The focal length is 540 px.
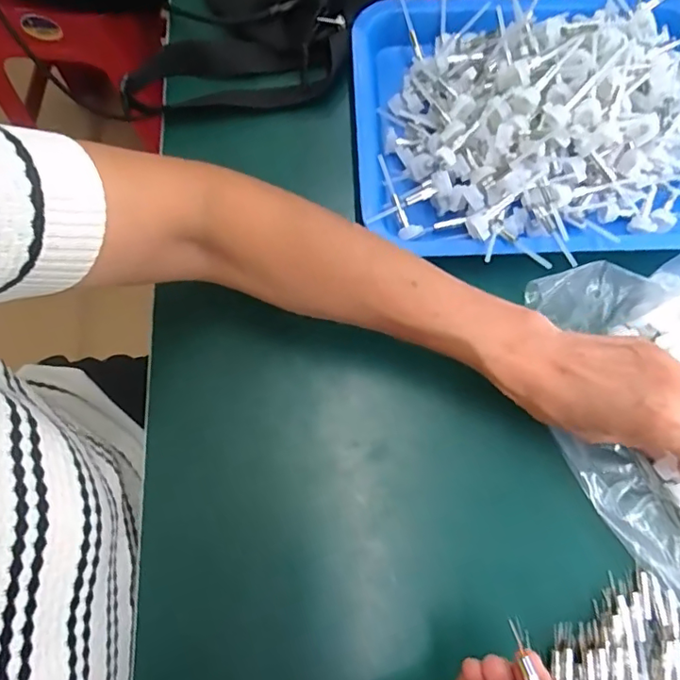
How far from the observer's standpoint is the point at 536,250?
1.291 feet

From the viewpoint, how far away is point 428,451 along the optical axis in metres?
0.370

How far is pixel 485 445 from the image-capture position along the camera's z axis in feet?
1.201

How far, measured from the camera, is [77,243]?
0.254 meters

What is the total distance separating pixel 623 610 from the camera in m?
0.333

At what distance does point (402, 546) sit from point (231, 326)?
0.194m

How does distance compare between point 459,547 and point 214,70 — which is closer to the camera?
point 459,547

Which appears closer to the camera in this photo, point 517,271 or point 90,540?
point 90,540

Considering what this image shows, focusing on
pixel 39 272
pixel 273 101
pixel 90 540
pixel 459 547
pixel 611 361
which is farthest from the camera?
pixel 273 101

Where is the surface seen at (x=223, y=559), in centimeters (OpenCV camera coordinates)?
(-8.2, 15.6, 37.2)

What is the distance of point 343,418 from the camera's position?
38.2 cm

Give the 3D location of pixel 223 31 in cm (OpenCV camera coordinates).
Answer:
(-9.5, -25.0, 46.6)

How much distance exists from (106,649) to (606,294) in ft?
1.221

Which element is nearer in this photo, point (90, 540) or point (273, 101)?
point (90, 540)

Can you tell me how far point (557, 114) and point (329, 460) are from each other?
0.284 meters

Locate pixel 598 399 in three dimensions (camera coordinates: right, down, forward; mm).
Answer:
(149, 35, 314)

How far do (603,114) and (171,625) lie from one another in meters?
0.457

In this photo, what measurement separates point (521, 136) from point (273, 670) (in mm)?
395

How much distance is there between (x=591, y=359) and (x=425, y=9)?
317 millimetres

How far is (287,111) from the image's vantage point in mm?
463

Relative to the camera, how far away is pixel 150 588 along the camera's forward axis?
36.3 cm

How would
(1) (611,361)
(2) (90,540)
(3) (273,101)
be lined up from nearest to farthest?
(2) (90,540)
(1) (611,361)
(3) (273,101)

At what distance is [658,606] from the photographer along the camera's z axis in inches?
13.26
